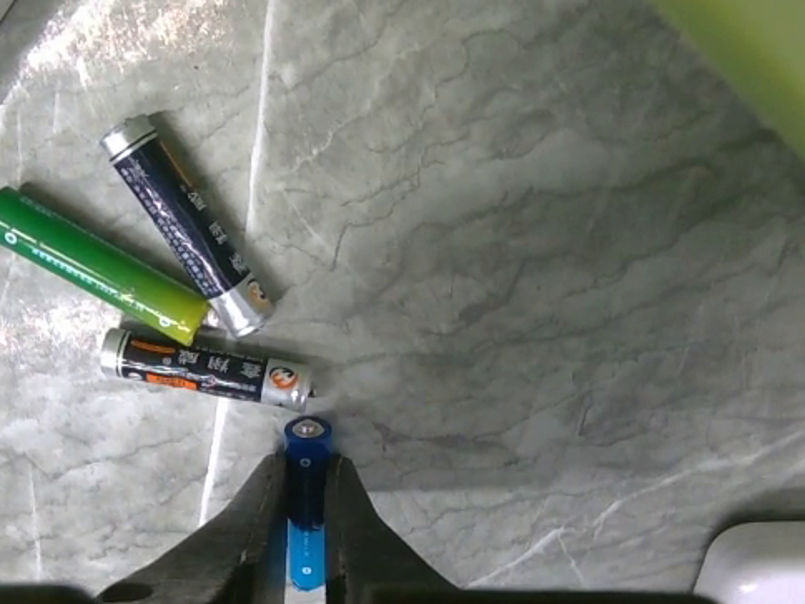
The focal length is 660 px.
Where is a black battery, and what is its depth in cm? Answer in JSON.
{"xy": [203, 371], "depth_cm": 13.0}
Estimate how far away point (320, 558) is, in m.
0.150
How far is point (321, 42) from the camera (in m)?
0.108
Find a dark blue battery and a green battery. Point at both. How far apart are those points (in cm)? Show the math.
Dark blue battery: at (183, 223), depth ≈ 11.6 cm
Green battery: at (95, 265), depth ≈ 12.0 cm
Gap in the image plane ≈ 1.8 cm
Depth gap = 12.0 − 11.6 = 0.4 cm
Straight-line distance = √(gap in the image plane² + depth gap²) = √(1.8² + 0.4²) = 1.8 cm
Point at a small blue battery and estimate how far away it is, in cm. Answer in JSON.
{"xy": [308, 493], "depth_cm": 14.4}
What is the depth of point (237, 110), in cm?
11.4
